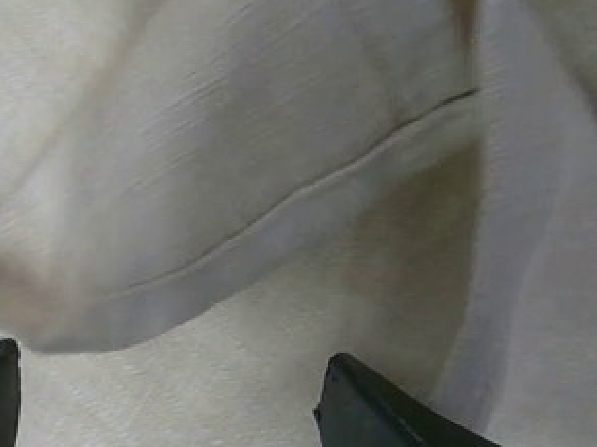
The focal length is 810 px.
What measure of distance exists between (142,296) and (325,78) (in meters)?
0.052

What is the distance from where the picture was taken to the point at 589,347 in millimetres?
147

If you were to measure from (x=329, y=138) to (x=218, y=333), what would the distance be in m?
0.053

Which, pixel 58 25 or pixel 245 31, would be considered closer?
pixel 245 31

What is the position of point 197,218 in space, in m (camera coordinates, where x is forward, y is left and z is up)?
(0.145, 0.018, 0.001)

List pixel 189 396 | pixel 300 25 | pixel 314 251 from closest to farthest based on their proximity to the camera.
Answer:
pixel 300 25
pixel 314 251
pixel 189 396

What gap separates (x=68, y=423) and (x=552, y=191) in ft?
0.408

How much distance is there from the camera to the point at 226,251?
0.146 metres

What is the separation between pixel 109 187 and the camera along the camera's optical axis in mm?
151

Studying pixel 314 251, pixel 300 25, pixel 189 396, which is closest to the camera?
pixel 300 25

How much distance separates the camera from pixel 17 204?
0.173m

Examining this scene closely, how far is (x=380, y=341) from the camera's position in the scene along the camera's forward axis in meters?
0.161

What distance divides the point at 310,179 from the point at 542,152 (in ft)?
0.124

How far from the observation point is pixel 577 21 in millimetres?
134

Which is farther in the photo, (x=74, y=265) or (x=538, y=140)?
(x=74, y=265)

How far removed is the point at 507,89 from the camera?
0.445ft

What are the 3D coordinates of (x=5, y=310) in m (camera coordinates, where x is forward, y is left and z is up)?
(0.169, 0.064, -0.019)

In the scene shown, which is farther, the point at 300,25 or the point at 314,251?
the point at 314,251

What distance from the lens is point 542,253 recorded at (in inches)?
5.68

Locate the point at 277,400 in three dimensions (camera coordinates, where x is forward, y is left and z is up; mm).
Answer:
(173, 5, -38)

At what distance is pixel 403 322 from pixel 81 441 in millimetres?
90

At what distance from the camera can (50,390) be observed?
0.191 m

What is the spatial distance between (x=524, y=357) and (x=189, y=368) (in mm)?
70
